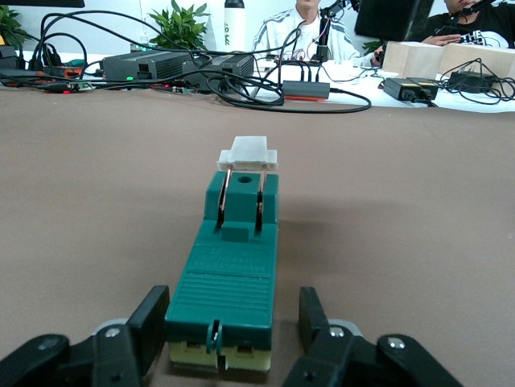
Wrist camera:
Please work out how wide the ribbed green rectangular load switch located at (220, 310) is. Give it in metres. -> Looks like 0.043 m.
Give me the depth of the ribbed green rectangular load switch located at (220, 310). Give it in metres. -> Approximately 0.127 m.
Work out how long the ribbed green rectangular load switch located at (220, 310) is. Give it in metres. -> I'd guess 0.109 m.
